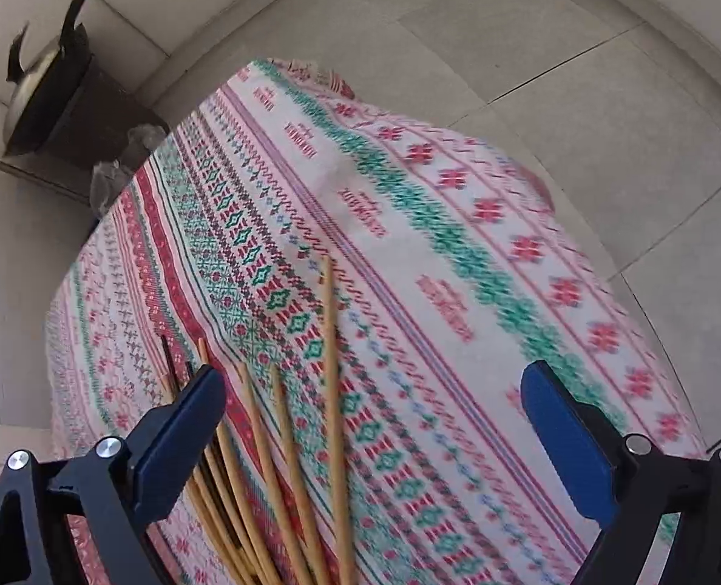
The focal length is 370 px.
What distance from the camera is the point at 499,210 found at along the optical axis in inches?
6.98

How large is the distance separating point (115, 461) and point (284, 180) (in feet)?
0.642

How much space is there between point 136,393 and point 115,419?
0.164 feet

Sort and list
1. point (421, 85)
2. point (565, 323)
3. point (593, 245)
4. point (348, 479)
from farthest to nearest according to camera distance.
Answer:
1. point (421, 85)
2. point (593, 245)
3. point (348, 479)
4. point (565, 323)

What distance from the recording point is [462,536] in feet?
0.489

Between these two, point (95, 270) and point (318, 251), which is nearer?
point (318, 251)

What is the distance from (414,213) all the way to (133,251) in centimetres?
25.2

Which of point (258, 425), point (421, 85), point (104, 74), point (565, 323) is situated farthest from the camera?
point (104, 74)

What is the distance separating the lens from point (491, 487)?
15.0 cm

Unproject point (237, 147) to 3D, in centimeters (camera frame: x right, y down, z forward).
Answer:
(-9.5, -11.0, 26.0)

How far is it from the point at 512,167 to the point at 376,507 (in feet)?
0.649

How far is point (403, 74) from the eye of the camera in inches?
21.42

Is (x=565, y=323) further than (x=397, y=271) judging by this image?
No

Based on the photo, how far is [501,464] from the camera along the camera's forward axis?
5.96 inches

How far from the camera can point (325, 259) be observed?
20.6 centimetres

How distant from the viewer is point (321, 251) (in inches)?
8.20

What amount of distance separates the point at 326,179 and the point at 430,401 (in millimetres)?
136

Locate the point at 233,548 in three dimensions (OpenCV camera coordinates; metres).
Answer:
(-0.084, 0.169, 0.192)

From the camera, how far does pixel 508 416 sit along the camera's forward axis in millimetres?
155

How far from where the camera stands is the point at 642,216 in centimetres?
35.7

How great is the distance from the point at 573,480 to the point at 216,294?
0.722 feet

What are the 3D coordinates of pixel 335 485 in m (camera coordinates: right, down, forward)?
(-0.014, 0.101, 0.177)

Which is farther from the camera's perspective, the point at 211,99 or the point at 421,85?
the point at 421,85
